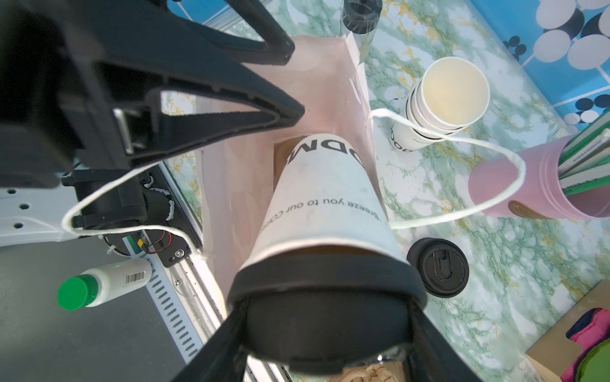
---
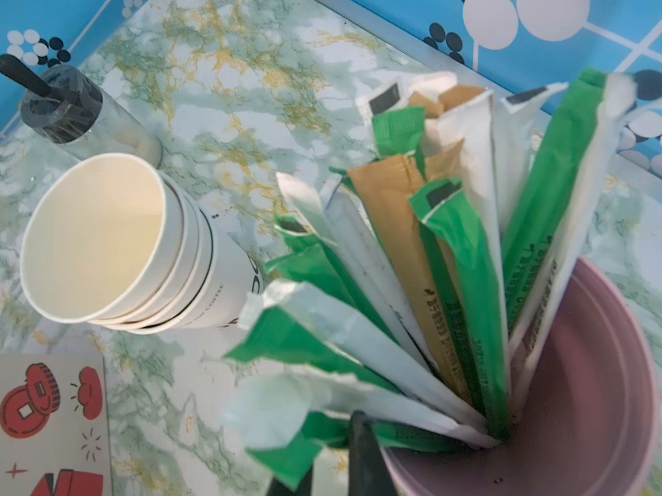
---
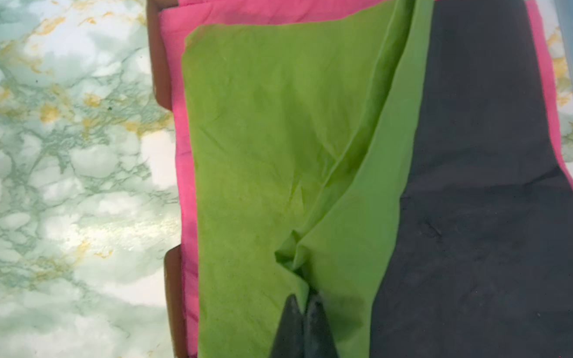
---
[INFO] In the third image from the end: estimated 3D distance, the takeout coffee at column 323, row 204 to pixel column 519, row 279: 50.8cm.
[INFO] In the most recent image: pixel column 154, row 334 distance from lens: 22.6cm.
